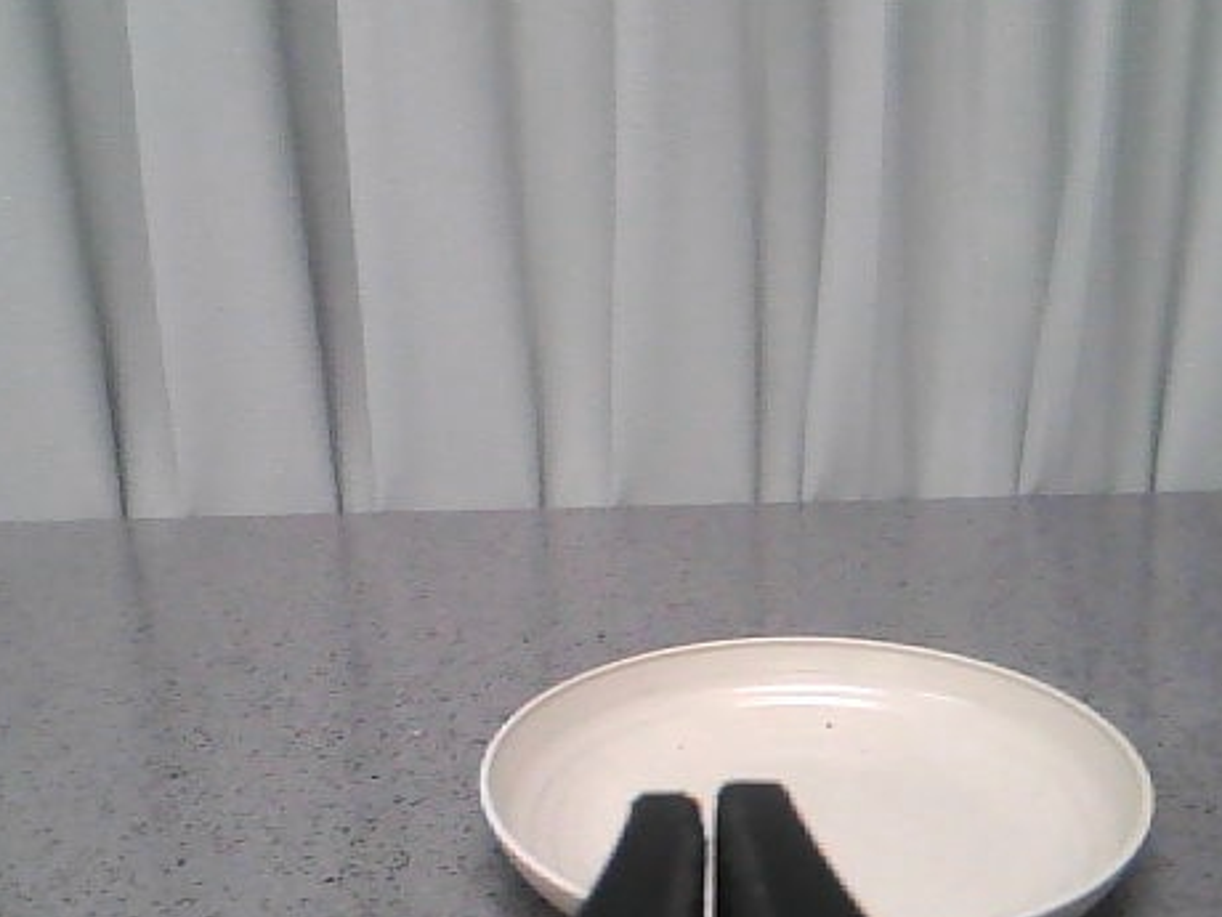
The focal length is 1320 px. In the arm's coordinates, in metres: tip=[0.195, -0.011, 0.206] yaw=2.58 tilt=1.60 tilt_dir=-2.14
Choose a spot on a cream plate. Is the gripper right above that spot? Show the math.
Cream plate: pixel (947, 788)
Going straight down, the gripper lands: below the picture
Error right in the picture ≈ 0.083 m
Error up in the picture ≈ 0.268 m
Picture right, in the arm's axes = (cos(yaw), sin(yaw)) = (cos(2.58), sin(2.58)) = (-0.846, 0.533)
Picture up, in the arm's axes = (-sin(yaw), cos(yaw)) = (-0.533, -0.846)
Move = error right × picture right + error up × picture up = 0.083 × (-0.846, 0.533) + 0.268 × (-0.533, -0.846) = (-0.213, -0.182) m
New position = tip + move = (0.195, -0.011) + (-0.213, -0.182) = (-0.018, -0.193) m
Distance to move = √((-0.213)² + (-0.182)²) = 0.280 m
Lined up (within 0.02 m)? 0.280 ≥ 0.02, so no
